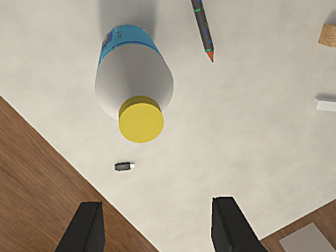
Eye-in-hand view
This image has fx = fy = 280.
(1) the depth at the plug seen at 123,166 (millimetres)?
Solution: Estimated at 451 mm.
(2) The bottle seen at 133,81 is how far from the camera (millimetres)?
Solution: It's about 202 mm away.
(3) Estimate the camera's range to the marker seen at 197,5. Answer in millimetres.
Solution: 342 mm.
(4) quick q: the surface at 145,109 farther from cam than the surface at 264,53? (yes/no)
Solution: no
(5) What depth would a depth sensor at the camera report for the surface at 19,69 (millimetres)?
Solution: Estimated at 355 mm.
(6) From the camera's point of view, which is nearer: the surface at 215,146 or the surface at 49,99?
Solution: The surface at 49,99 is nearer the lens.
